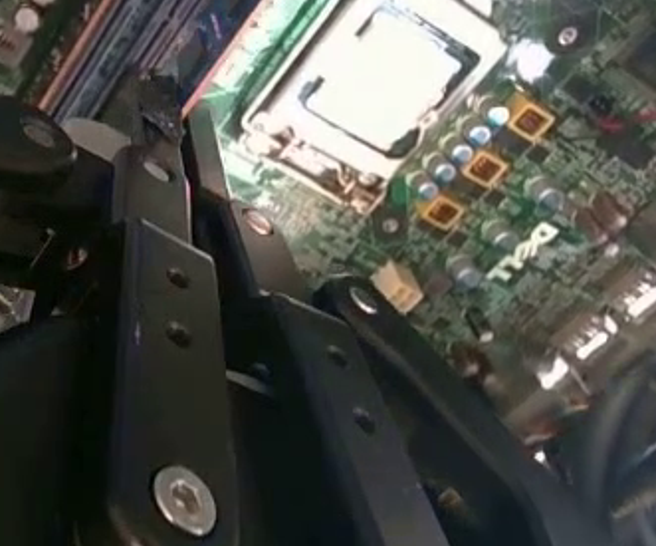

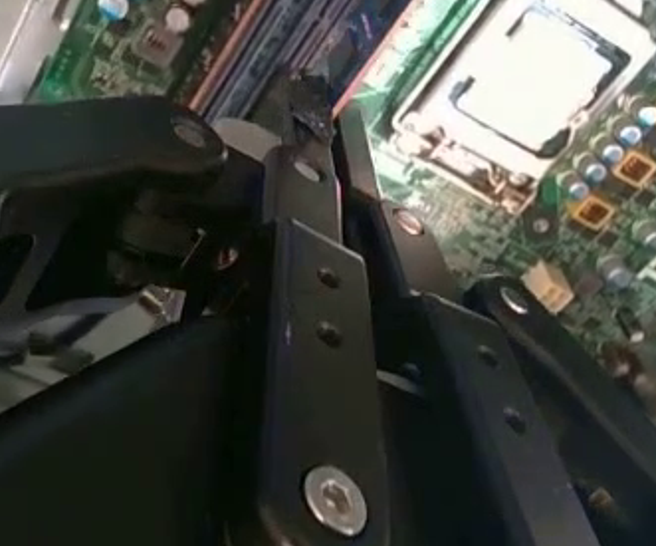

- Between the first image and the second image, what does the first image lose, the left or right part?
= left
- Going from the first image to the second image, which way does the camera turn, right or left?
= left
